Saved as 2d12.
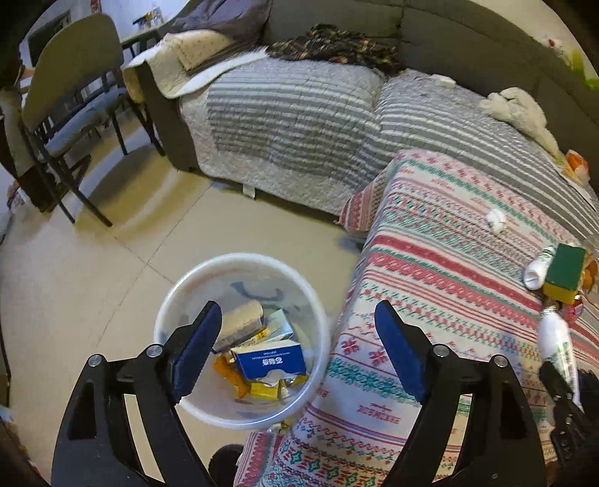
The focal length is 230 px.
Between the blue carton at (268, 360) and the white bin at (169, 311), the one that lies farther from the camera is the blue carton.
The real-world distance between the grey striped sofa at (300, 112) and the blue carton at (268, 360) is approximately seventeen inches.
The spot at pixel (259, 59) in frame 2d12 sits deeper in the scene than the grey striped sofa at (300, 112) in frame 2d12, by four inches.
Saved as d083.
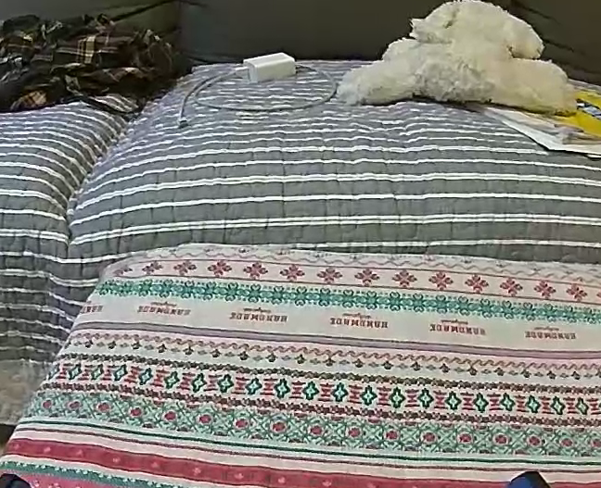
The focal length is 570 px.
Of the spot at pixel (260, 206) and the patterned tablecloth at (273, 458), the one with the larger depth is the spot at pixel (260, 206).
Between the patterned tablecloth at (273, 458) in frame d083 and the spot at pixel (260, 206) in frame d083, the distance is ten inches.
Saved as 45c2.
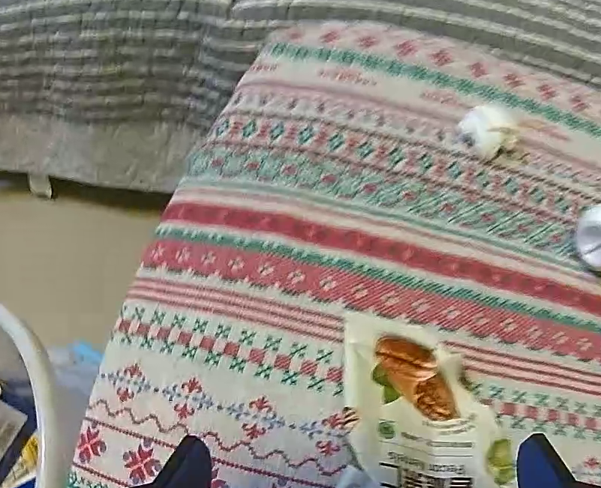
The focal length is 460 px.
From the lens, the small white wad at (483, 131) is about ten inches away.
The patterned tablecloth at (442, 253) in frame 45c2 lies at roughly nine inches from the camera.
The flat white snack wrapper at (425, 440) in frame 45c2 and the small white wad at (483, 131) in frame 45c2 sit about seven inches from each other.
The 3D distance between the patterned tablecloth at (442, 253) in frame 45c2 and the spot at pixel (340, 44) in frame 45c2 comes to eight inches.
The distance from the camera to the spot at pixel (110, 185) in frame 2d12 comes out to thirty-four inches.
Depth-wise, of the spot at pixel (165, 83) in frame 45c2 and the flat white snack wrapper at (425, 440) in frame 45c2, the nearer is the flat white snack wrapper at (425, 440) in frame 45c2.
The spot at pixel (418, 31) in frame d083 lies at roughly twenty-six inches from the camera.
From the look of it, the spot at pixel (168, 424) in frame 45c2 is seven inches from the camera.
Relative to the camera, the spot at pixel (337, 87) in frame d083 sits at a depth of twenty-eight inches.
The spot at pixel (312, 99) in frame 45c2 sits eleven inches from the camera.
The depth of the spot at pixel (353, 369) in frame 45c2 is seven inches.
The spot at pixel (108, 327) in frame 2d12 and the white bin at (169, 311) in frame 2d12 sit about twenty-two inches from each other.
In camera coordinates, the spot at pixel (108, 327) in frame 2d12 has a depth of twenty inches.
